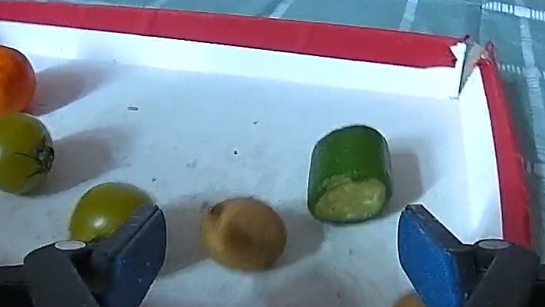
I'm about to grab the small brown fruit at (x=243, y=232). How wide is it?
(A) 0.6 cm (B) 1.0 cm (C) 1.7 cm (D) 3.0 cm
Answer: (D) 3.0 cm
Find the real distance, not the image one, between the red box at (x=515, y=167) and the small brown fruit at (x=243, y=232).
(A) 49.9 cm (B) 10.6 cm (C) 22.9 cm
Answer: (B) 10.6 cm
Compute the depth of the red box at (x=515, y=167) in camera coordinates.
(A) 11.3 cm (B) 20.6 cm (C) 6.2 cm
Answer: (B) 20.6 cm
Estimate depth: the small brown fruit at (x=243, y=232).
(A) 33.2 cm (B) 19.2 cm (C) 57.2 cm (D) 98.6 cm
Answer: (B) 19.2 cm
